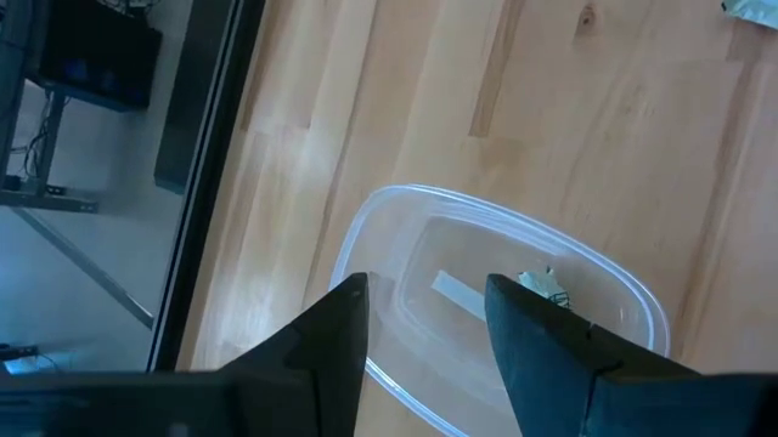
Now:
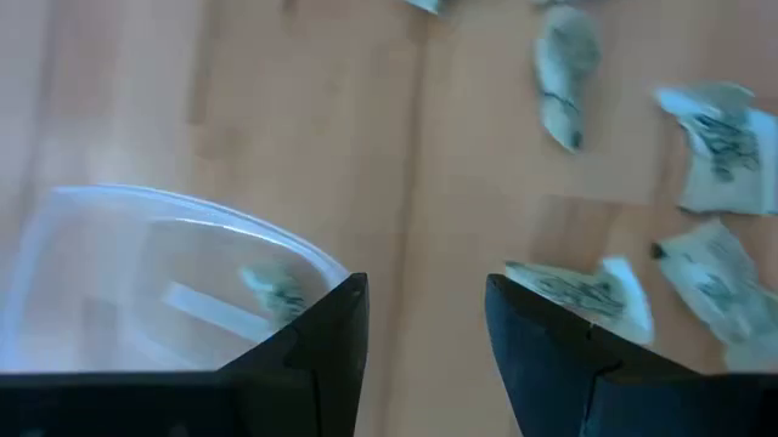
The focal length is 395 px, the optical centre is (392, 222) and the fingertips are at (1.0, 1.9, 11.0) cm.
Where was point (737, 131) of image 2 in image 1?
out of view
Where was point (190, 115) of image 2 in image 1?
[475, 130]
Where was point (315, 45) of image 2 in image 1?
[612, 67]
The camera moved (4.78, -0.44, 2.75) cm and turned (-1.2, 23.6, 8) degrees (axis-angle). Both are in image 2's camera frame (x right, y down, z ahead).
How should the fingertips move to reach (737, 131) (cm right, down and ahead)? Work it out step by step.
In image 1: out of view, so can't triangulate
Depth ≈ 14.8 cm
Right of the camera ≈ 13.1 cm
Down from the camera ≈ -3.5 cm
Offset = (right, down, depth) - fingertips = (13.1, -3.5, 14.8) - (1.0, 1.9, 11.0) = (12.1, -5.4, 3.8) cm
Would closing now pinch that exact spot? no
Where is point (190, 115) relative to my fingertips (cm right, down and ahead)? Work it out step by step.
In image 1: (475, 130)
Lens distortion: small
Without the rotation = (475, 130) rotated by (1.2, -23.6, -8) degrees = (296, 121)
Disparity in x = 296 - 190 = 106 px
Pixels from centre = 296 - 392 = -96 px
Depth = (focal length · move right - pixels from centre · move ahead) / disparity = (395 · 4.78 - (-96) · 2.75) / 106 = (1888.1 - (-264)) / 106 = 2152.1 / 106 = 20.3 cm
Right of the camera = (x - centre x) · depth / focal length = (190 - 392) · 20.3 / 395 = -10.4 cm
Down from the camera = (y - centre y) · depth / focal length = (115 - 222) · 20.3 / 395 = -5.5 cm
Offset = (right, down, depth) - fingertips = (-10.4, -5.5, 20.3) - (1.0, 1.9, 11.0) = (-11.4, -7.4, 9.3) cm
Would closing now pinch that exact spot? no
